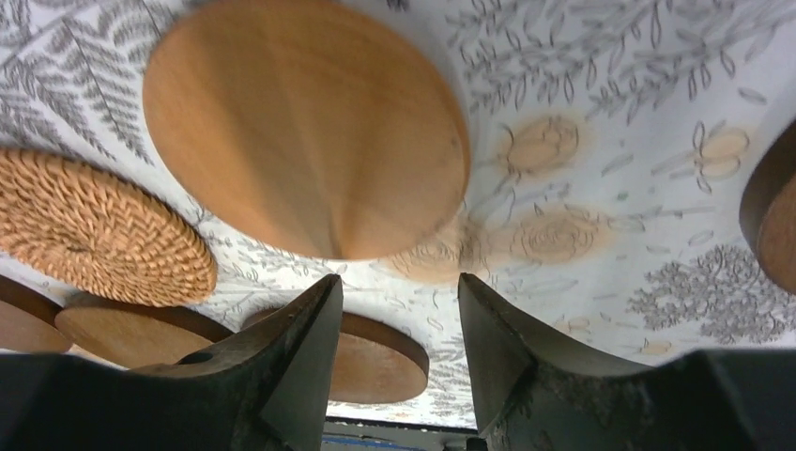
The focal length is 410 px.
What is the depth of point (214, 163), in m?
0.118
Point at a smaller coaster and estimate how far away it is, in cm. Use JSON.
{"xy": [136, 335], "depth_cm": 22.6}
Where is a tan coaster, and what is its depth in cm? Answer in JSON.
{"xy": [302, 112], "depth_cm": 10.2}
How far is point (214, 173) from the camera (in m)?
0.122
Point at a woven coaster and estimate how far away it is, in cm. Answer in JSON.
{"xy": [95, 234], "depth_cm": 15.8}
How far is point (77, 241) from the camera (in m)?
0.164
